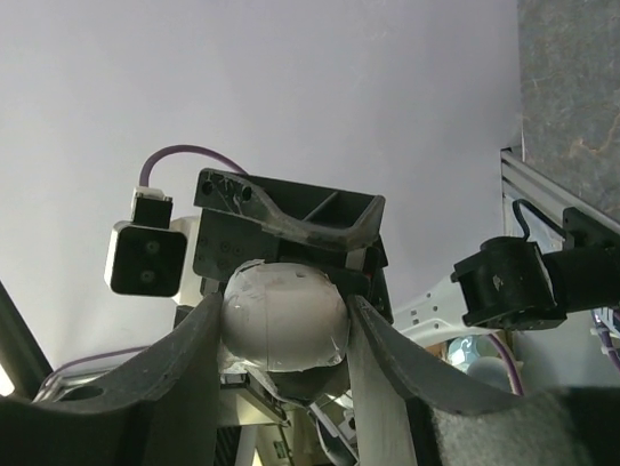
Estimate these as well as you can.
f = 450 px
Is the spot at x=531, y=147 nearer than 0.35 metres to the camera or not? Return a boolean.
False
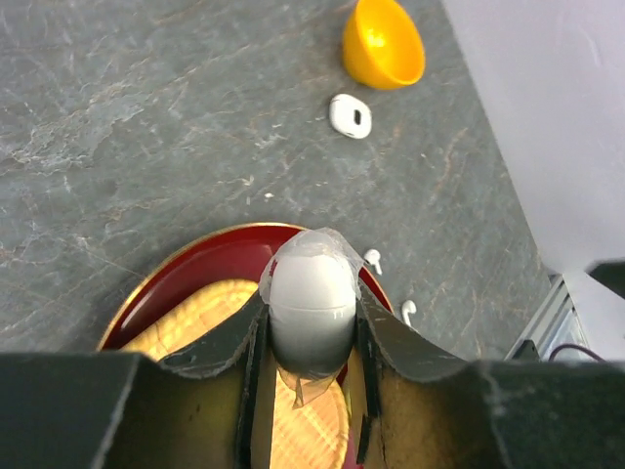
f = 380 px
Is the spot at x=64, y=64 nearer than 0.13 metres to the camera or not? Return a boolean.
False
